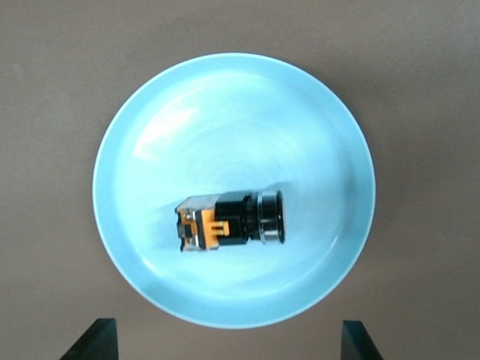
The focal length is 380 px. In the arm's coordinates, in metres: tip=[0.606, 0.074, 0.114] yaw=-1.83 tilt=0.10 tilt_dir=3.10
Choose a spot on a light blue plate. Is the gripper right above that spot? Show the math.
Light blue plate: pixel (222, 123)
Where the gripper would land: (235, 253)
Gap right in the picture ≈ -0.005 m
Gap up in the picture ≈ 0.092 m
Picture right, in the arm's axes = (cos(yaw), sin(yaw)) = (cos(-1.83), sin(-1.83)) = (-0.256, -0.967)
Picture up, in the arm's axes = (-sin(yaw), cos(yaw)) = (0.967, -0.256)
Move = gap right * picture right + gap up * picture up = -0.005 * (-0.256, -0.967) + 0.092 * (0.967, -0.256) = (0.090, -0.019) m
Target = tip + move = (0.606, 0.074) + (0.090, -0.019) = (0.696, 0.055) m
Distance to move = sqrt(0.090^2 + (-0.019)^2) = 0.092 m
Lined up (within 0.02 m)? 0.092 >= 0.02, so no
